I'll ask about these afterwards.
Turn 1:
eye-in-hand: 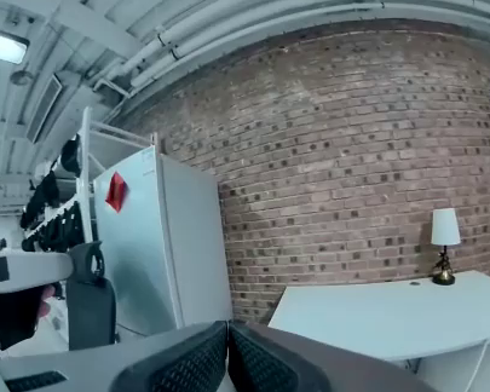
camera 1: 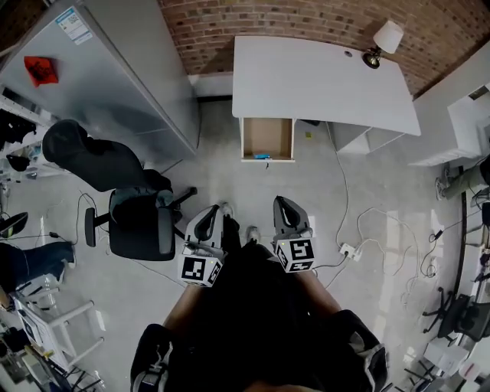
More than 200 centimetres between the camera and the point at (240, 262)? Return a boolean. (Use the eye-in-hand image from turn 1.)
False
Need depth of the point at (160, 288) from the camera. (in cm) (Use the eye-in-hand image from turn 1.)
Around 61.6 centimetres
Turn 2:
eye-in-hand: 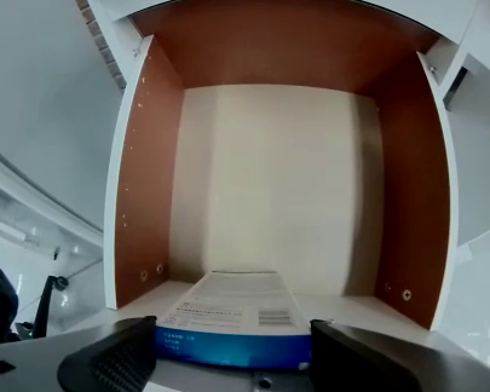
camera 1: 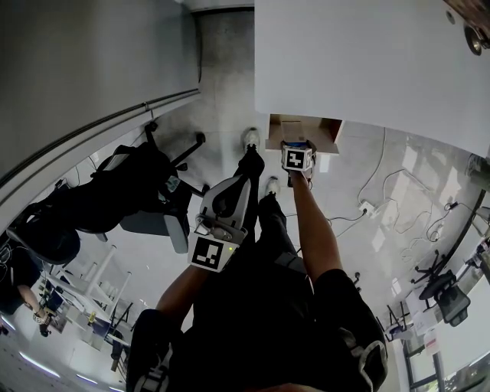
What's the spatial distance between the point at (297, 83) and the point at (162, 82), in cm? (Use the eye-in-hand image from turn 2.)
Around 17.2 centimetres
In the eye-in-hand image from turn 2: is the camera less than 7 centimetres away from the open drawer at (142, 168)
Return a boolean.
False
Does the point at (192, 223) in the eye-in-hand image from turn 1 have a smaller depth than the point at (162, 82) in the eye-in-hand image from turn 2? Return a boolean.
False
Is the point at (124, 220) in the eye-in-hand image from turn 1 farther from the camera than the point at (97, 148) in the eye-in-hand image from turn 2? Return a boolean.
True
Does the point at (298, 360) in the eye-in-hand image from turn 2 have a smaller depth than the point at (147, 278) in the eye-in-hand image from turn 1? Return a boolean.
True
